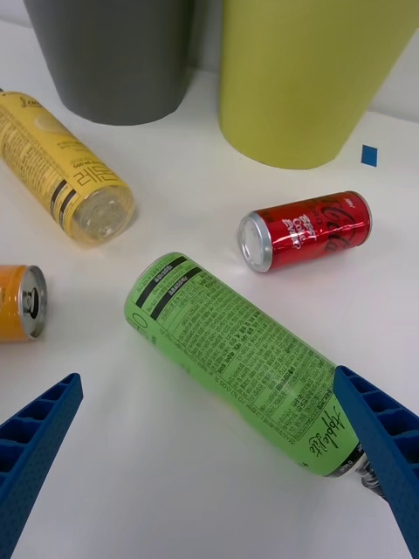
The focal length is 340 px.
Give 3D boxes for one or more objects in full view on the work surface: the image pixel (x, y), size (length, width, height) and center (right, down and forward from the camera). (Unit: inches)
1. green bottle: [281, 386], [6.3, 2.2, 2.5], [0.8, 2.2, 8.8] in
2. red soda can: [284, 235], [4.2, 1.8, 2.1], [3.3, -1.4, 11.7] in

